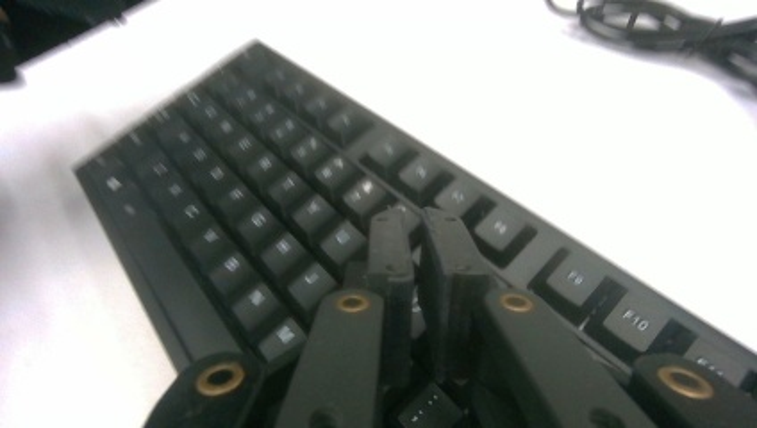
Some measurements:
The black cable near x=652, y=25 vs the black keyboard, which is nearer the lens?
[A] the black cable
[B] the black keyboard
[B]
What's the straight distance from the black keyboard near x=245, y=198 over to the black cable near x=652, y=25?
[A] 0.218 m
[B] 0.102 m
[A]
